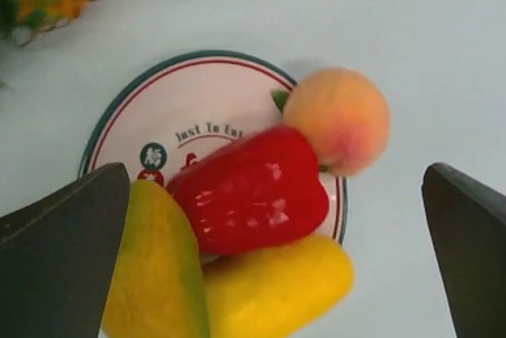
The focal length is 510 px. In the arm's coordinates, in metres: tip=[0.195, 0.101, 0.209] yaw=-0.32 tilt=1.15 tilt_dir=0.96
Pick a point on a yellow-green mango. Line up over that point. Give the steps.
Yellow-green mango: pixel (156, 322)
Where the gripper would land: (101, 192)
Offset right in the picture ~ 0.011 m
Offset up in the picture ~ -0.066 m
Picture right, in the arm's axes = (cos(yaw), sin(yaw)) = (cos(-0.32), sin(-0.32)) = (0.949, -0.315)
Picture up, in the arm's axes = (-sin(yaw), cos(yaw)) = (0.315, 0.949)
Move = offset right * picture right + offset up * picture up = 0.011 * (0.949, -0.315) + (-0.066) * (0.315, 0.949) = (-0.010, -0.066) m
Target = tip + move = (0.195, 0.101) + (-0.010, -0.066) = (0.185, 0.035) m
Length of the move = sqrt((-0.010)**2 + (-0.066)**2) = 0.067 m
Already lined up (within 0.02 m)? 0.067 >= 0.02, so no
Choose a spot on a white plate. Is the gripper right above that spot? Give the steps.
White plate: pixel (199, 100)
Where the gripper would land: (101, 192)
Offset right in the picture ~ 0.059 m
Offset up in the picture ~ 0.063 m
Picture right, in the arm's axes = (cos(yaw), sin(yaw)) = (cos(-0.32), sin(-0.32)) = (0.949, -0.315)
Picture up, in the arm's axes = (-sin(yaw), cos(yaw)) = (0.315, 0.949)
Move = offset right * picture right + offset up * picture up = 0.059 * (0.949, -0.315) + 0.063 * (0.315, 0.949) = (0.076, 0.041) m
Target = tip + move = (0.195, 0.101) + (0.076, 0.041) = (0.271, 0.142) m
Length of the move = sqrt(0.076**2 + 0.041**2) = 0.086 m
Lined up (within 0.02 m)? 0.086 >= 0.02, so no
